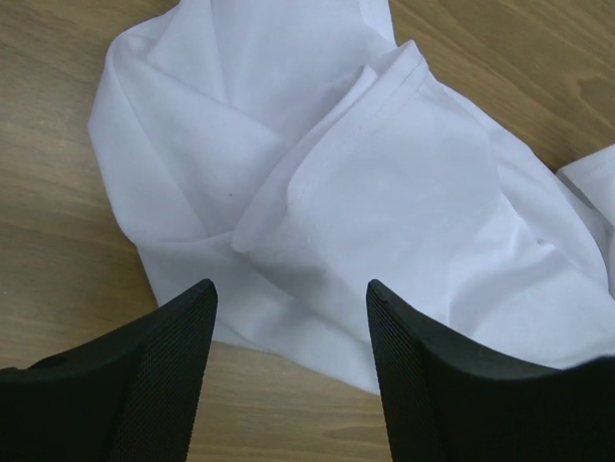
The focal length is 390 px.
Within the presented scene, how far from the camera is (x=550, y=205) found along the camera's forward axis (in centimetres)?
24.7

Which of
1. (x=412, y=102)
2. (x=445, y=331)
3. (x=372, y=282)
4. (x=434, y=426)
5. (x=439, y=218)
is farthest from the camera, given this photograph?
(x=439, y=218)

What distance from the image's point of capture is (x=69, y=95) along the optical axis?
0.564ft

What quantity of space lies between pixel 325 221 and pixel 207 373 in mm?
105

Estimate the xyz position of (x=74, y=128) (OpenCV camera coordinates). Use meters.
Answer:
(-0.104, -0.046, 0.174)

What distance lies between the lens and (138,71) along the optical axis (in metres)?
0.160

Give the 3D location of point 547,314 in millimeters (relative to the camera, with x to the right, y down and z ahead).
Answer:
(146, 51, 237)

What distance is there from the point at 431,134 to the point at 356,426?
0.596 ft

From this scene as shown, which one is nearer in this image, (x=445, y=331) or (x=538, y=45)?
(x=445, y=331)

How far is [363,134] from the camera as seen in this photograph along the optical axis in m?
0.179

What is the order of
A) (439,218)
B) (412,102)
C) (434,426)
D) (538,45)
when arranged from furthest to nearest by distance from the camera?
(538,45), (439,218), (412,102), (434,426)

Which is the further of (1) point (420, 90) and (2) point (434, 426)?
(1) point (420, 90)

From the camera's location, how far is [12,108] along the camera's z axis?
0.540 feet

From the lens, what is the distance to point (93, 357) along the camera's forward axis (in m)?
0.077

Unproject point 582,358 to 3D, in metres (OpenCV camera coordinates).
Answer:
(0.179, 0.083, 0.252)

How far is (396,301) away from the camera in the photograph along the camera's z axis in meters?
0.117

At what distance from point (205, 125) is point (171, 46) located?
0.137 ft

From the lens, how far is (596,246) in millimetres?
261

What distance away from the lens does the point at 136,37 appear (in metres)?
0.172

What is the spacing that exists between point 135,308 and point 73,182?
65 mm

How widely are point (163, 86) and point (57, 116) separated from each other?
0.052m

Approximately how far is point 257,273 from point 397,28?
0.545ft

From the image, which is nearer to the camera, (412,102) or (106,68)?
(106,68)
